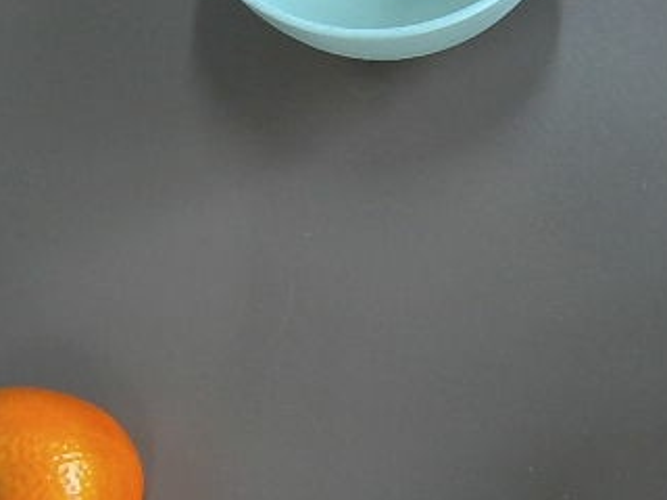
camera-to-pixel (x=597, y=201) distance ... 0.33 meters
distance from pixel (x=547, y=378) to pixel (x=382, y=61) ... 0.13 meters
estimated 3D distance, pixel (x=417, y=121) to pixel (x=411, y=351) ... 0.08 meters
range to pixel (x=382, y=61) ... 0.36 meters
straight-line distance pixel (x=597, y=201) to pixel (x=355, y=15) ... 0.11 meters
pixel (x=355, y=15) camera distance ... 0.36 meters
